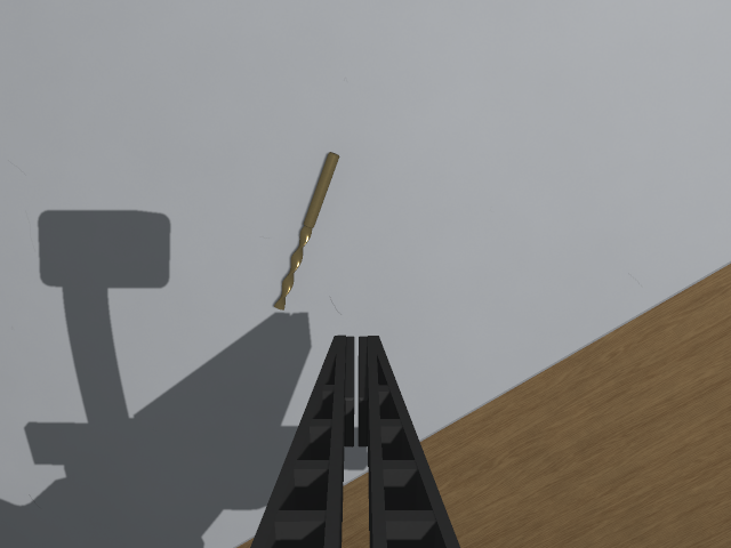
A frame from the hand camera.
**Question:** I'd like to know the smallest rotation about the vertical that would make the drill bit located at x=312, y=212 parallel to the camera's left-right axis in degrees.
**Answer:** 69

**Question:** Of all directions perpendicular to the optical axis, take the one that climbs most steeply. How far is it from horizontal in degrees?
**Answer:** 17

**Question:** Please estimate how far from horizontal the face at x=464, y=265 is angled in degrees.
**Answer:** 0

